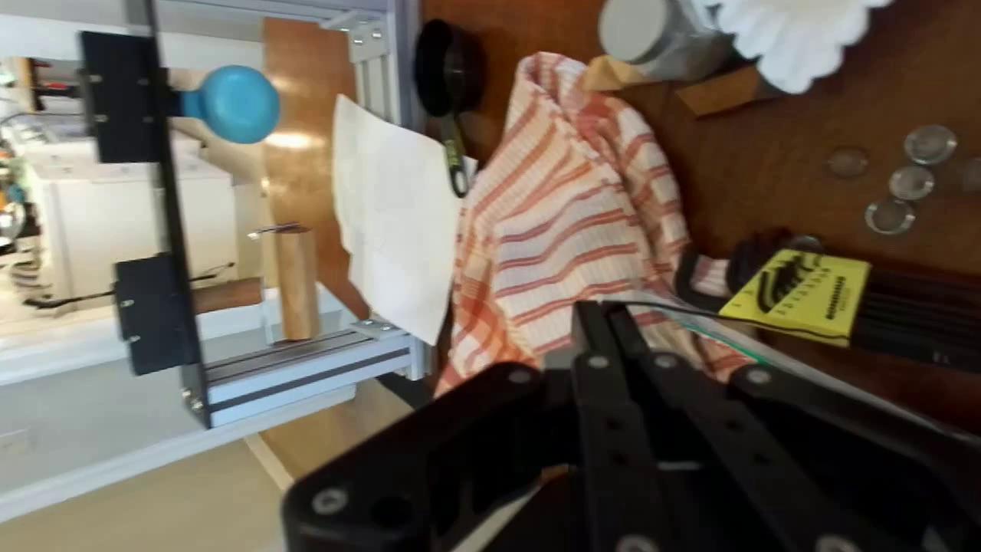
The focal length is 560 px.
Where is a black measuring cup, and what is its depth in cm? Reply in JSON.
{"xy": [447, 70], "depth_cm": 57.0}
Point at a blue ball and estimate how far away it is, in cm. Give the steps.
Position in the image: (242, 104)
Edges: (214, 133), (250, 68)
Span in pixels = √((250 − 214)² + (133 − 68)²) = 74 px
Real span ≈ 6.9 cm
Distance from the camera = focal length × real span / span in pixels = 560 × 6.9 / 74 = 52.2 cm
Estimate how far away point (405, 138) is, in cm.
60.4
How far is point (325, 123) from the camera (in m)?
0.805
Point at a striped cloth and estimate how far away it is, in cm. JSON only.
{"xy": [568, 238], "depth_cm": 44.7}
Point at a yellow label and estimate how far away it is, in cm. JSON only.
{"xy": [817, 288], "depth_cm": 34.2}
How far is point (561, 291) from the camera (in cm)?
43.3
